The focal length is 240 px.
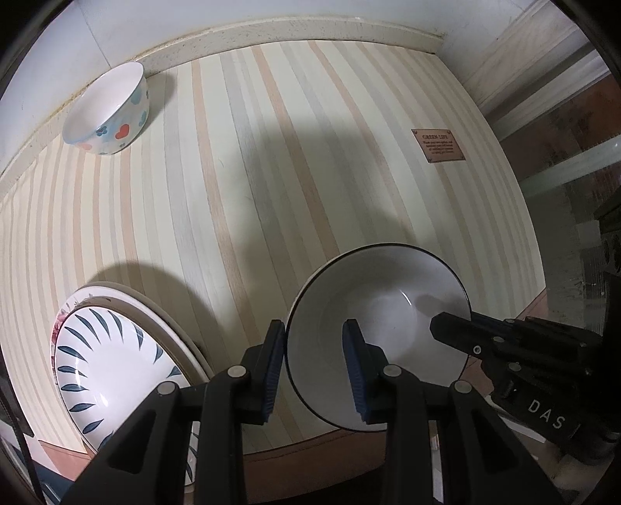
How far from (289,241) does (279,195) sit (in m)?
0.05

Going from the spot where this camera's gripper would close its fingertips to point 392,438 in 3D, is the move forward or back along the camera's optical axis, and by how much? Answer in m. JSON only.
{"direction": "back", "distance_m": 0.083}

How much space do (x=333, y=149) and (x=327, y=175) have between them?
0.03 m

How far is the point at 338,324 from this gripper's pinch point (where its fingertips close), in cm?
3.7

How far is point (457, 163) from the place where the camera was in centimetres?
25.9

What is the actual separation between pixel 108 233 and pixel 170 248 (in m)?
0.09

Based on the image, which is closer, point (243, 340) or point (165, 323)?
point (165, 323)

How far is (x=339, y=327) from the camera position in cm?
16.2

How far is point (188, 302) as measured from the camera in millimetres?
199

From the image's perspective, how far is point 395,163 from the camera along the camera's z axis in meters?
0.24

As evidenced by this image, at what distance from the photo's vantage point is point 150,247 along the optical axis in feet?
0.65

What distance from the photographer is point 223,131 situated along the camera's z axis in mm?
223

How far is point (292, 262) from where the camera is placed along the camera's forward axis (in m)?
0.22

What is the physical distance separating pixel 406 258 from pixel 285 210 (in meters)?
0.12

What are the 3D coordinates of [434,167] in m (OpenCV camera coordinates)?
(0.152, -0.117, 0.252)

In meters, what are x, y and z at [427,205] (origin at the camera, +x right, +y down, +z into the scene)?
(0.130, -0.064, 0.243)

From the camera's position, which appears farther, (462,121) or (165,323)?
(462,121)

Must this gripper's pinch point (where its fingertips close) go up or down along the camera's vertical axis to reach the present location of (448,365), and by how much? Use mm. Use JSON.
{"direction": "down", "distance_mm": 40}

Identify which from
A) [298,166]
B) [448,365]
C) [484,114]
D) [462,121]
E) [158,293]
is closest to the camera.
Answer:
[448,365]

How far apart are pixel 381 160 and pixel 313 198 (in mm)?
93

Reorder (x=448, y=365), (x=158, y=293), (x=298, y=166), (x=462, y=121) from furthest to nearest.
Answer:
(x=462, y=121) > (x=298, y=166) > (x=158, y=293) > (x=448, y=365)

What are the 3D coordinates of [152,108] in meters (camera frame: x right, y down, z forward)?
(-0.213, -0.204, 0.215)

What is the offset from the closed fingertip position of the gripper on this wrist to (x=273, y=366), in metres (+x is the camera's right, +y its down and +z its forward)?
(-0.015, 0.008, -0.040)

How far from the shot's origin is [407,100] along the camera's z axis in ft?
0.86

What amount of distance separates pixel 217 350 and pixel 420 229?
239 millimetres

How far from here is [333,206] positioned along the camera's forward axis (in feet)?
0.75

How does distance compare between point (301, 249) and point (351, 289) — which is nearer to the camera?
point (351, 289)
